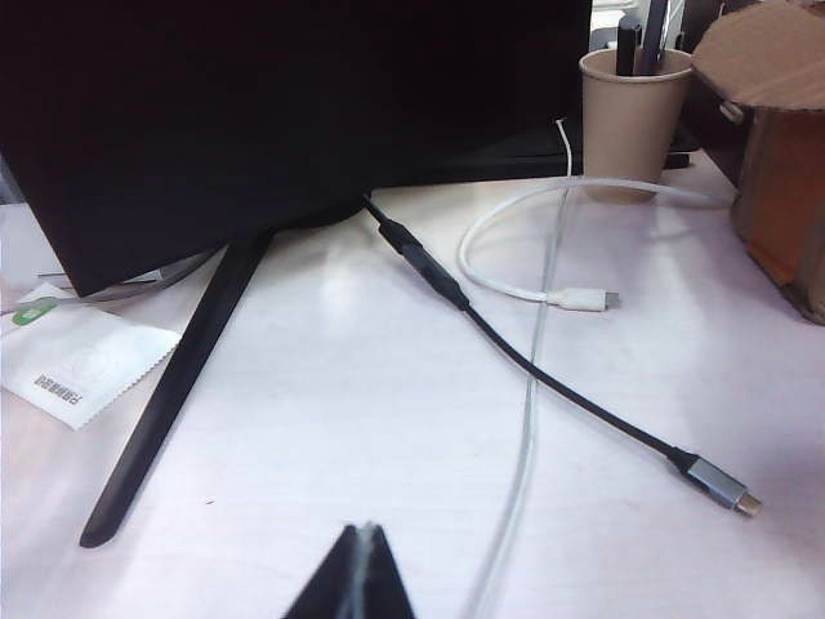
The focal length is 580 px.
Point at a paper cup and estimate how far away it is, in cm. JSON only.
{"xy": [628, 117], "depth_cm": 38.9}
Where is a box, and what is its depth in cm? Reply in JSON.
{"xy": [781, 155], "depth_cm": 30.8}
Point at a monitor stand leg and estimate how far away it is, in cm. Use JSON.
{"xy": [181, 374], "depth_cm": 30.6}
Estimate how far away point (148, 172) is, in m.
0.289
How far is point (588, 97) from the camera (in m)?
0.403
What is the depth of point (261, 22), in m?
0.285
